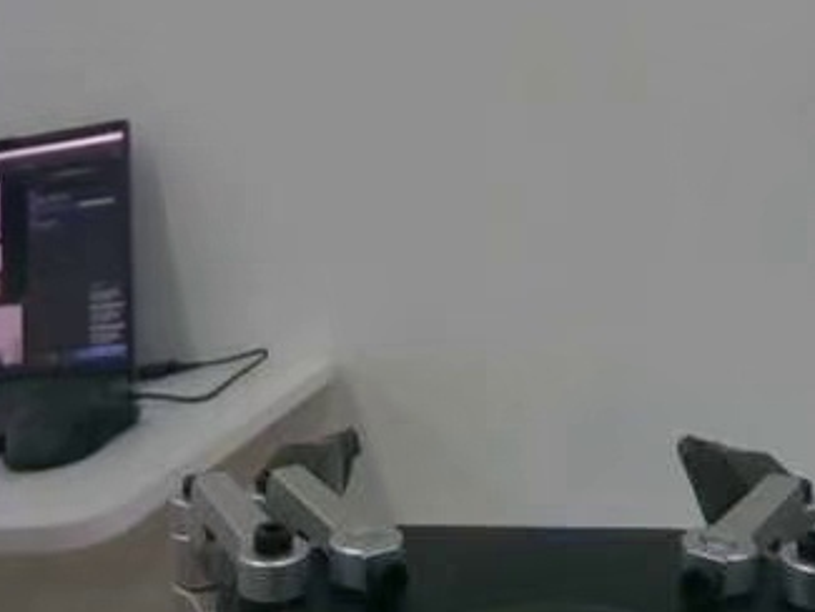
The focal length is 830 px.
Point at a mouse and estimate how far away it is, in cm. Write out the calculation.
Location: (61, 430)
Edges: (67, 399), (75, 459)
Size in pixels = √((75 − 67)² + (459 − 399)²) = 61 px
Actual size ≈ 4.5 cm
Depth = focal length × actual size ÷ size in pixels = 830 × 4.5 ÷ 61 = 61.2 cm
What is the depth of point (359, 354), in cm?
79.2
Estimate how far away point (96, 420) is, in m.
0.601
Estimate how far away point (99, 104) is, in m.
0.837
